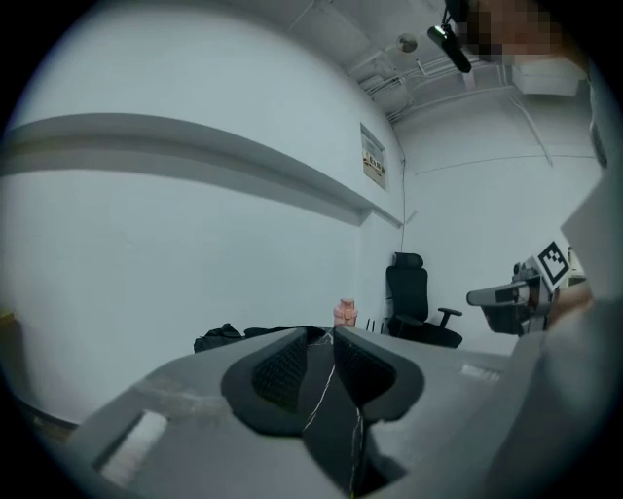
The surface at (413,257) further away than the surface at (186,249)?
Yes.
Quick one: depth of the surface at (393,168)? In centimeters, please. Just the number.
136
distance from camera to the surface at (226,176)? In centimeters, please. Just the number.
55
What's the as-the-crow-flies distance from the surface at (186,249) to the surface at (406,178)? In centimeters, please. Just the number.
209
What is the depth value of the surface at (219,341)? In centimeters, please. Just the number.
31
